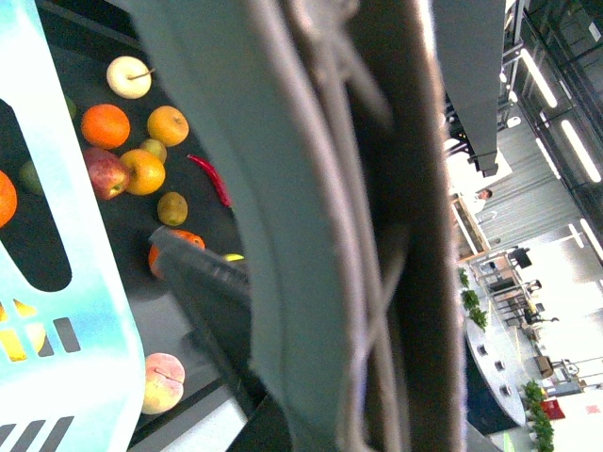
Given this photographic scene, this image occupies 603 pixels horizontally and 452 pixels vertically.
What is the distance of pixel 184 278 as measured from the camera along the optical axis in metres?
0.112

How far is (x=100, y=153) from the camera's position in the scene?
575mm

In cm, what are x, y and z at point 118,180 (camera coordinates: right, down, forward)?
(-28.1, -7.6, 57.4)

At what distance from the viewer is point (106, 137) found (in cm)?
60.4

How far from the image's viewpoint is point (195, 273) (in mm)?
108

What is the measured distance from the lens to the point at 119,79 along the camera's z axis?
0.688 meters

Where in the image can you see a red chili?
(215, 177)

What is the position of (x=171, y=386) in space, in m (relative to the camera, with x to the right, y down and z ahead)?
(-0.176, 0.214, 0.510)

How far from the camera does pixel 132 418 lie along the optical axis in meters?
0.187

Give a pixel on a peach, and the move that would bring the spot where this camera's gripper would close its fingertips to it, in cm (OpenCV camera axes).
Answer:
(162, 381), offset (-19.5, 18.3, 40.0)

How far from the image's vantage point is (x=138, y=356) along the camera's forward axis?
197 mm

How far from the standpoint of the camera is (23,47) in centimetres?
17.2

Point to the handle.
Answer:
(311, 227)
